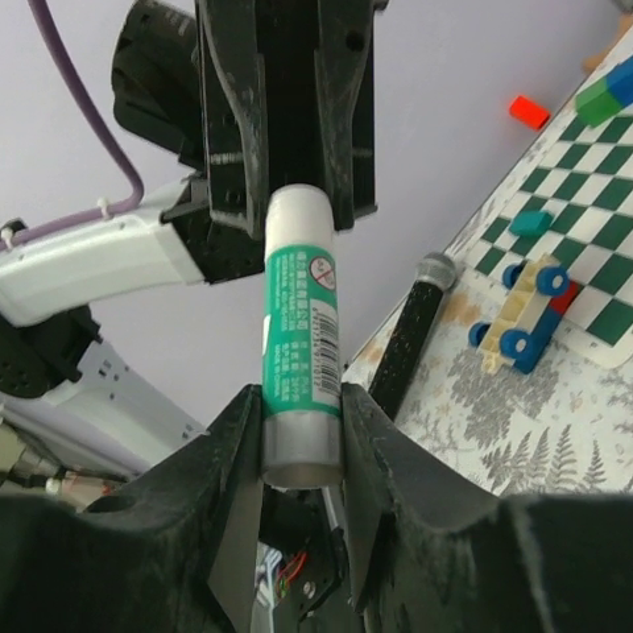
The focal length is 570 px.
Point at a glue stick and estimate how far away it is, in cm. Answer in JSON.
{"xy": [302, 462], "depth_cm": 12.4}
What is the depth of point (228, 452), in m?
0.095
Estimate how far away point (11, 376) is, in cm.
46.2
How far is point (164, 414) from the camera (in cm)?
54.6
